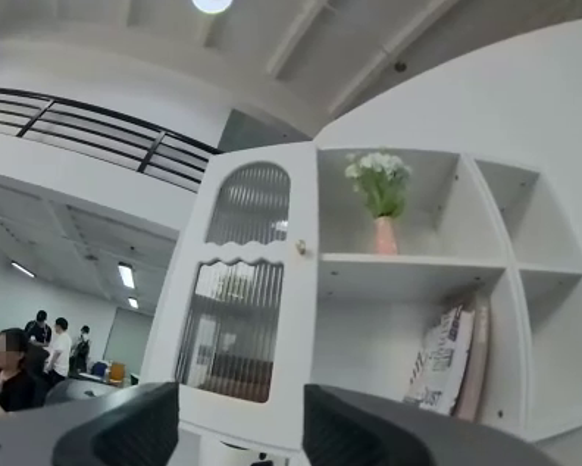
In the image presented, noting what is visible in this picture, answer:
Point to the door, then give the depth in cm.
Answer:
(237, 290), 38.4 cm

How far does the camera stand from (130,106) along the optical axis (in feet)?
7.645

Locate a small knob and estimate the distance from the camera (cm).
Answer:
(302, 247), 39.9 cm

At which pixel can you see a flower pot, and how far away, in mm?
(382, 194), 529 mm

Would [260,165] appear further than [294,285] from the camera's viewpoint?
Yes

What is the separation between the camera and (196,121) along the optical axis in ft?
9.504

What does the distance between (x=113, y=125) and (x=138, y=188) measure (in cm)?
112.1

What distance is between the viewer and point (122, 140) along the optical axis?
6.474 ft

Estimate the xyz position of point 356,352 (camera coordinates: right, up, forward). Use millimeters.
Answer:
(181, -301, 529)

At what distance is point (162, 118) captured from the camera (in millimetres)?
2563

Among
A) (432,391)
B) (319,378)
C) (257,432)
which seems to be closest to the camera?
(257,432)

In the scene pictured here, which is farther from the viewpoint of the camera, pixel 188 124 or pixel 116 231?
pixel 188 124

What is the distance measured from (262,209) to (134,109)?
3.146 metres

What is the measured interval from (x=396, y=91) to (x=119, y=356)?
760.8 centimetres

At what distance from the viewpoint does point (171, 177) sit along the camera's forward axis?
7.134 feet

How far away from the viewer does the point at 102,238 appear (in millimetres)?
2417

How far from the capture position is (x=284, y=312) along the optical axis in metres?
0.350

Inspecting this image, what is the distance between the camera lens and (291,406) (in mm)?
266

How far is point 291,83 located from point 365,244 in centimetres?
491.7

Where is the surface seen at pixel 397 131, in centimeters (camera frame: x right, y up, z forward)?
(73.6, 69.7, 147.5)
